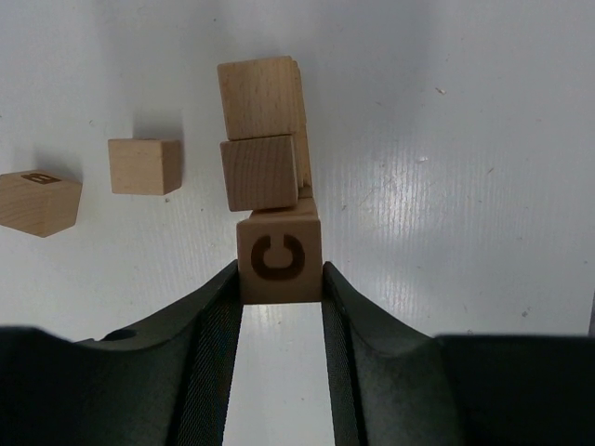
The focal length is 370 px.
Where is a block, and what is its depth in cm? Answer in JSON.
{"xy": [40, 200], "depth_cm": 20.2}
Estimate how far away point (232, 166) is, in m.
0.15
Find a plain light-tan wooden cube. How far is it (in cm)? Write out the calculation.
Location: (258, 166)
Endpoints: (256, 138), (263, 208)
Apparent size = √((263 - 256)² + (208 - 138)²) = 70 px
True size ≈ 2.9 cm
Distance from the camera = focal length · true size / apparent size = 370 · 2.9 / 70 = 15.3 cm
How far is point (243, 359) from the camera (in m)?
0.26
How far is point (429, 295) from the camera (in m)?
0.24
